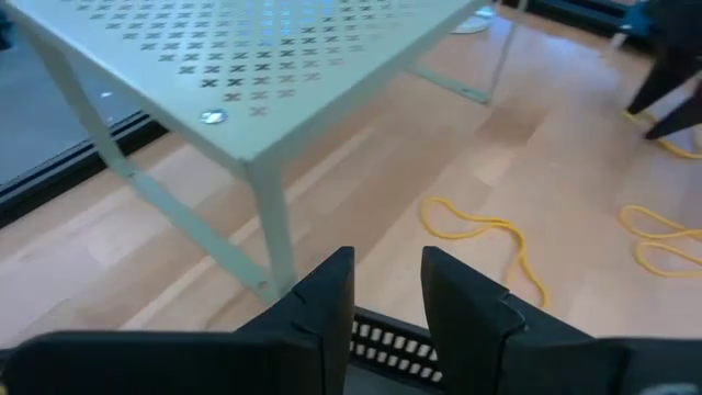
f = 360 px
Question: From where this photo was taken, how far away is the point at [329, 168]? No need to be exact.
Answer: 0.33 m

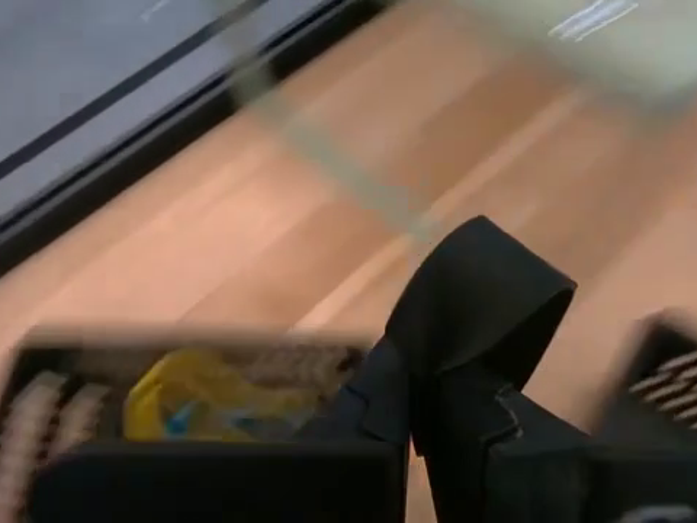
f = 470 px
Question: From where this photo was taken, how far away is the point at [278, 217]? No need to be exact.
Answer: 0.28 m

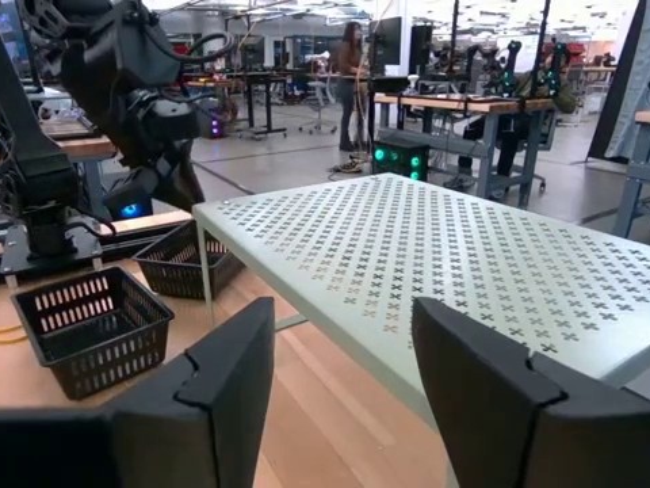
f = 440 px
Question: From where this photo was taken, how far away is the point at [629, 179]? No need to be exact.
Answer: 2.62 m

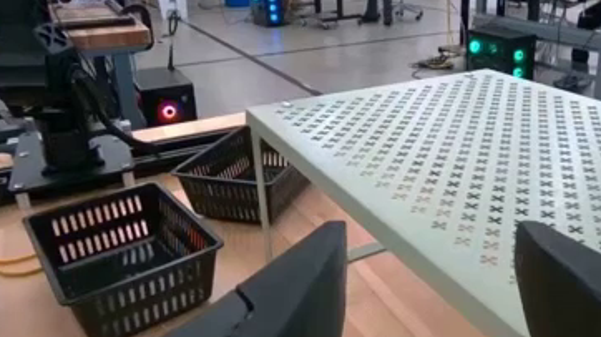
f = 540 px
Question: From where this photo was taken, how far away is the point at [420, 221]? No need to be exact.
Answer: 0.23 m

